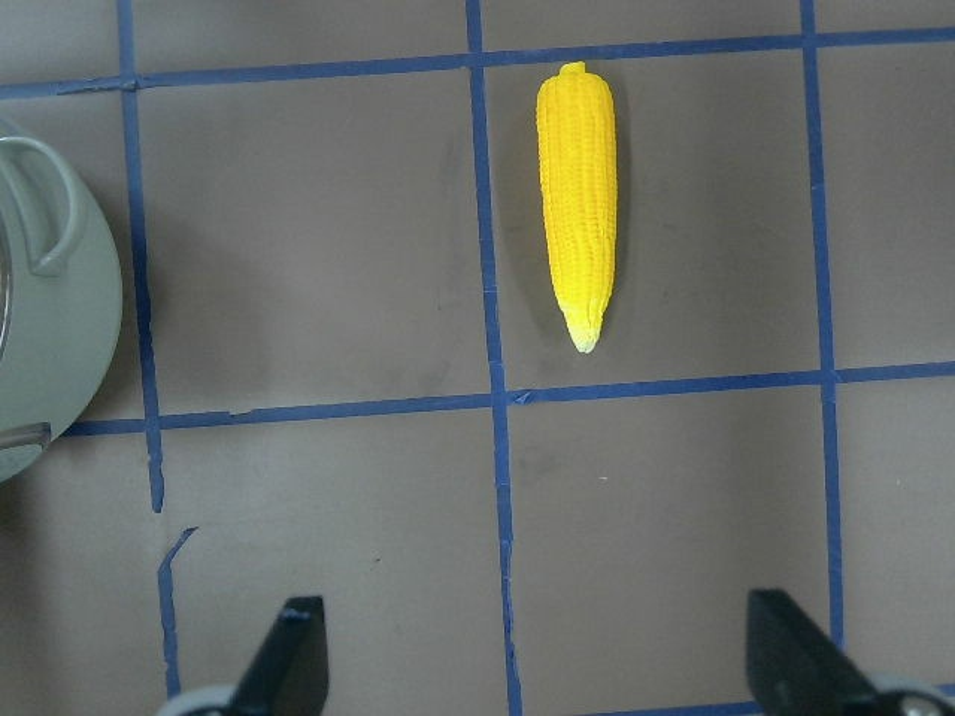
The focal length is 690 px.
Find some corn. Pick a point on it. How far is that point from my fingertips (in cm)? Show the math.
Where the fingertips would meet: at (532, 609), depth ≈ 16.0 cm
Corn: at (575, 103), depth ≈ 44.1 cm
Ahead = object depth − fingertip depth = 44.1 − 16.0 = 28.1 cm
Right of the fingertips ≈ 4.9 cm
Down from the fingertips ≈ -22.2 cm
Straight-line distance = √(ahead² + right² + down²) = √(28.1² + 4.9² + (-22.2)²) = 36.1 cm
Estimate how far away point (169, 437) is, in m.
0.49
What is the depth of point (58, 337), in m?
0.39
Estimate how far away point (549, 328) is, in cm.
49.0
